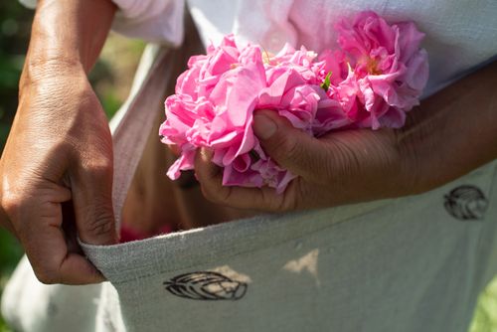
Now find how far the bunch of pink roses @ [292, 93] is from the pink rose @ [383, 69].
6.6 cm
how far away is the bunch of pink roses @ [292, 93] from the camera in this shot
54.9 cm
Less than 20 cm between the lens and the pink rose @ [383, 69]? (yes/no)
no
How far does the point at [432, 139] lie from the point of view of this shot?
62.9 cm
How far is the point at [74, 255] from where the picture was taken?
57.7 cm
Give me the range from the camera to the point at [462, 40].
60.1 cm
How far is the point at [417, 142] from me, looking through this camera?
62.5 cm
